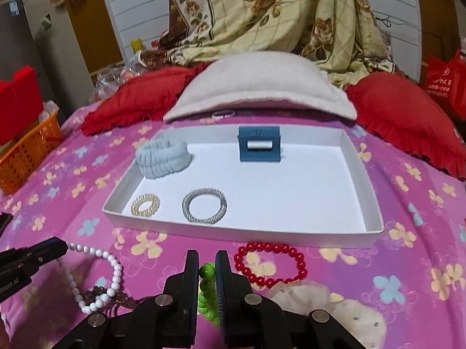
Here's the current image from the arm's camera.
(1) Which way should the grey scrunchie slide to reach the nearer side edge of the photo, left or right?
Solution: left
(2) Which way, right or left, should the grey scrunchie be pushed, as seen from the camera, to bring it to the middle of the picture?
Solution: right
